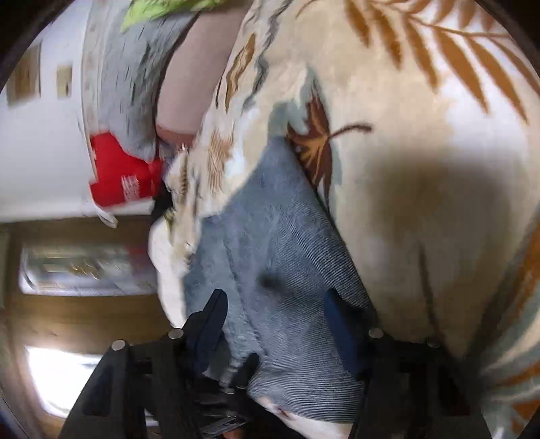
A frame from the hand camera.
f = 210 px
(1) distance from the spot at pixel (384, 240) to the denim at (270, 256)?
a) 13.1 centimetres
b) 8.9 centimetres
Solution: b)
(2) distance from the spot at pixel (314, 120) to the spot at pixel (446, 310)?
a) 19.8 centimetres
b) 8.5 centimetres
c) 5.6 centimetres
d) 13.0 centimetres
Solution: d)
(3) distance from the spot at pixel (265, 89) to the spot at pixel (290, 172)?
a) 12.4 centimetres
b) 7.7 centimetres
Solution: a)
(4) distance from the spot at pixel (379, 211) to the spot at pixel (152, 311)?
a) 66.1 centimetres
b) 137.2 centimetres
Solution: b)
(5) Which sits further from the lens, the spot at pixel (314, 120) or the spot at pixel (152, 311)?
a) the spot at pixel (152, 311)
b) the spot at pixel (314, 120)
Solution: a)
